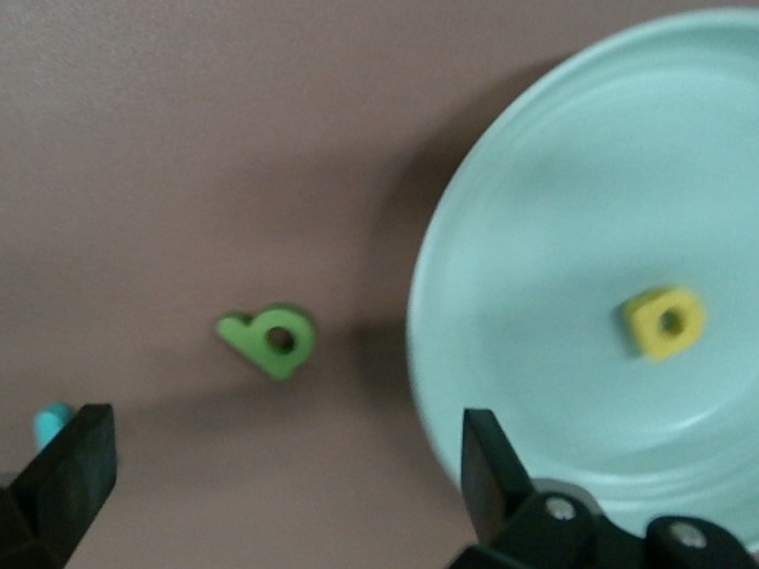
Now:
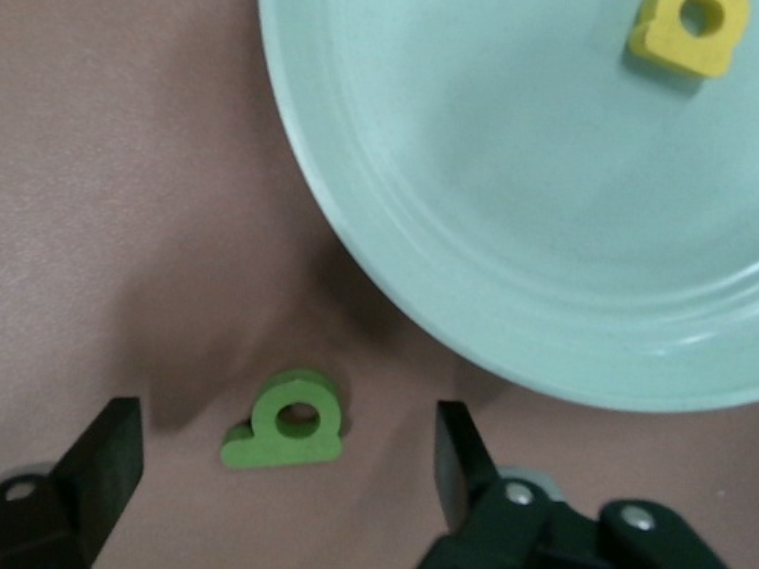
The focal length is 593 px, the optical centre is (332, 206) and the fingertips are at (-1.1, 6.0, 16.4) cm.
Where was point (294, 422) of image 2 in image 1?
[273, 339]
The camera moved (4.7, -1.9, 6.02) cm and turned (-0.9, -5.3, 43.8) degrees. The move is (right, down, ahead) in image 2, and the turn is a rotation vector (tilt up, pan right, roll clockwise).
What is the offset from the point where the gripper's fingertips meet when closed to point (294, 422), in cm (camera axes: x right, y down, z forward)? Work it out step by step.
Same point in image 1: (273, 339)
Lens distortion: small
With the camera's turn undone = (273, 339) rotated by (0.9, 5.3, -43.8) degrees = (428, 314)
Parallax in x = 428 - 294 = 134 px
Pixels from centre = 428 - 332 = 96 px
Depth = (focal length * move right - pixels from centre * move ahead) / parallax = (593 * 4.7 - 96 * 6.02) / 134 = (2787.1 - 577.92) / 134 = 2209.18 / 134 = 16.5 cm
Right of the camera = (x - centre x) * depth / focal length = (294 - 332) * 16.5 / 593 = -1.1 cm
Down from the camera = (y - centre y) * depth / focal length = (422 - 206) * 16.5 / 593 = 6.0 cm
Offset = (right, down, depth) - fingertips = (-1.1, 6.0, 16.5) - (-1.1, 6.0, 16.4) = (0.0, 0.0, 0.1) cm
Between the fingers? yes
